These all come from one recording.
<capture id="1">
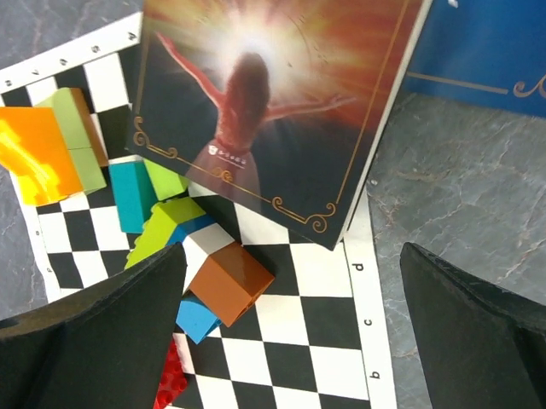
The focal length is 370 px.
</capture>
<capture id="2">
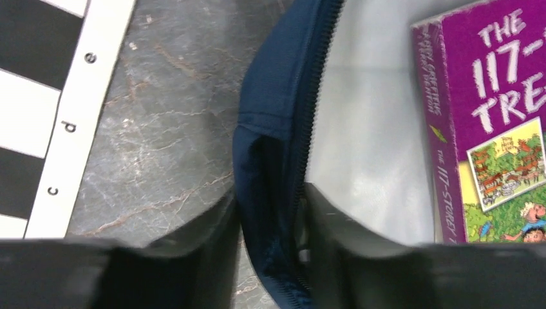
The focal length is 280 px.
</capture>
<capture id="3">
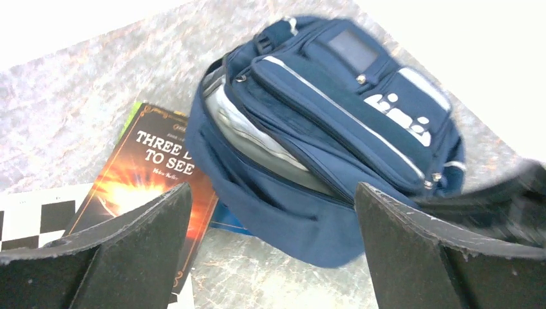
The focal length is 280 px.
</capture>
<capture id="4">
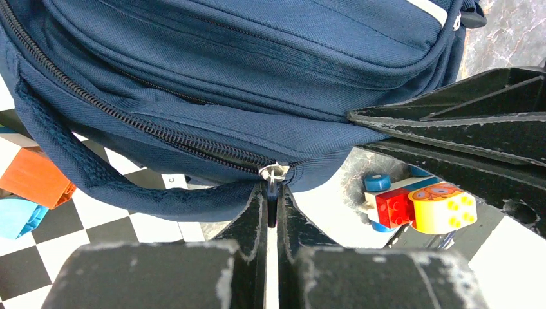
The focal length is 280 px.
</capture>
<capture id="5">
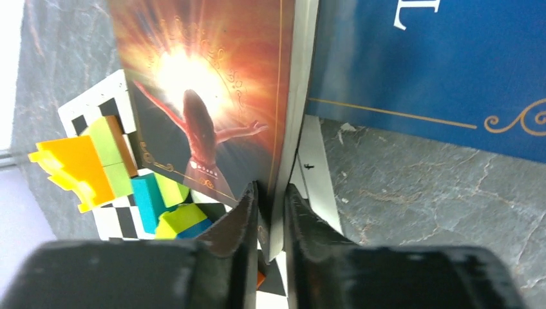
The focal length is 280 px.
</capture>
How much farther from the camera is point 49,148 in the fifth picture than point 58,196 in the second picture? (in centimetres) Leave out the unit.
7.7
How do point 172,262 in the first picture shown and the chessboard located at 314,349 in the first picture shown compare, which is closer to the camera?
point 172,262 in the first picture shown
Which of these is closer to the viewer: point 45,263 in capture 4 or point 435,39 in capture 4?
point 435,39 in capture 4
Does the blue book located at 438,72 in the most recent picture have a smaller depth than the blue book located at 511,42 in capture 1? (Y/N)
Y
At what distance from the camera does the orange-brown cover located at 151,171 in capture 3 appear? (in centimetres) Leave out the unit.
34.9
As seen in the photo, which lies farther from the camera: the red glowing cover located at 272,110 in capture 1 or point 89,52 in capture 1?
point 89,52 in capture 1
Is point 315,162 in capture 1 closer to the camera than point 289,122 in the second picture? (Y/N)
N
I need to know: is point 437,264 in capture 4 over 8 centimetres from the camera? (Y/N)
N
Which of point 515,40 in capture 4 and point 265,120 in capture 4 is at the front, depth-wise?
point 265,120 in capture 4
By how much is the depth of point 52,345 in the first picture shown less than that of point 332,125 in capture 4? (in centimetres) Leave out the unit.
6.8
